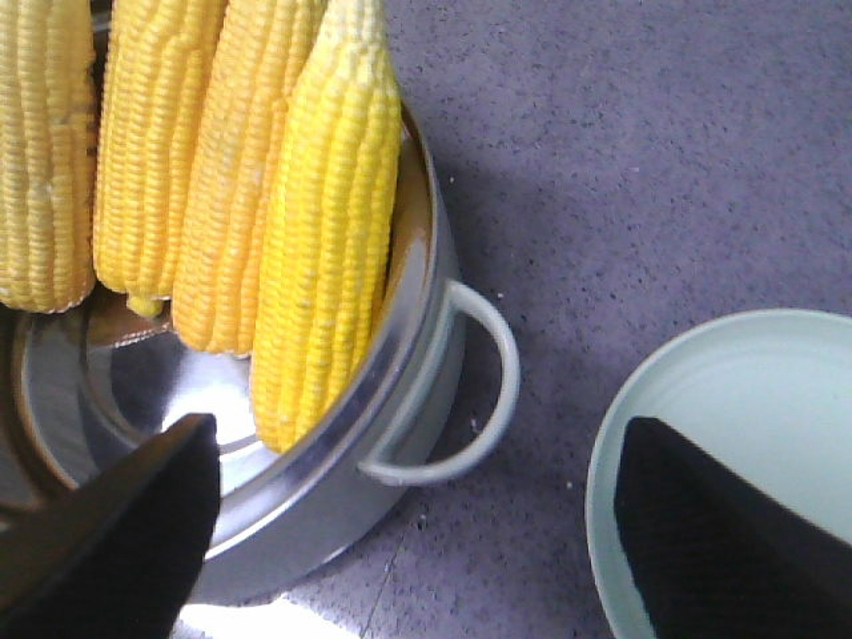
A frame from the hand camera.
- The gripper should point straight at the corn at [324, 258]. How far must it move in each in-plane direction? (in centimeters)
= 3.6 left, 0.1 up
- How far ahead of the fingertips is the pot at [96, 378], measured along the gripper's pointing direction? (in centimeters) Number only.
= 18.6
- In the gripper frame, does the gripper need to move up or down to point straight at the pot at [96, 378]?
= down
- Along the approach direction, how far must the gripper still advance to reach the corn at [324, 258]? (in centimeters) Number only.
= 11.7
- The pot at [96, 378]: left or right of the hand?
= left
